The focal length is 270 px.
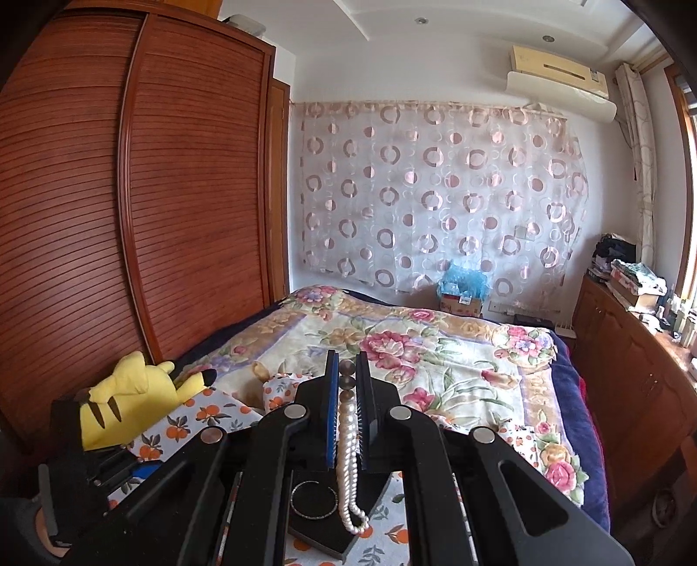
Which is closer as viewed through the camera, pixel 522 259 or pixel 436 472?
pixel 436 472

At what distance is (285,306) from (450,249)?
1.254 m

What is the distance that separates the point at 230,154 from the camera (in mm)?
953

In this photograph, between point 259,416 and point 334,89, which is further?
point 334,89

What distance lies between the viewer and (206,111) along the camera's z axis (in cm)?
76.0

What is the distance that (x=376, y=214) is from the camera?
6.436 ft

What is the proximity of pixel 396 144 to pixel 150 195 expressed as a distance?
163.6 cm

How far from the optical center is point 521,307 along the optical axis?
1.700m

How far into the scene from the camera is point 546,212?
1.422m

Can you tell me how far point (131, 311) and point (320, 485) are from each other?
33.40 inches

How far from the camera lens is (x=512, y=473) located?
49 millimetres

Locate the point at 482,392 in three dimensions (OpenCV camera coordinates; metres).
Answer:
(0.475, 0.347, 0.816)

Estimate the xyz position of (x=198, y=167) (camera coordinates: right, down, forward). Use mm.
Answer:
(-565, -480, 828)

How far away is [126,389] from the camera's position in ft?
1.579

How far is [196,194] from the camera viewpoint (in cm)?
85.6

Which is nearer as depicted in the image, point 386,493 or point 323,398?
point 323,398

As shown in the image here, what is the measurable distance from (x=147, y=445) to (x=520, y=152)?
2228 millimetres

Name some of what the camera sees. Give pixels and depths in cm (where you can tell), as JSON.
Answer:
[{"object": "wooden wardrobe", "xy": [131, 218], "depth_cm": 62.4}, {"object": "bangle", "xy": [315, 501]}]
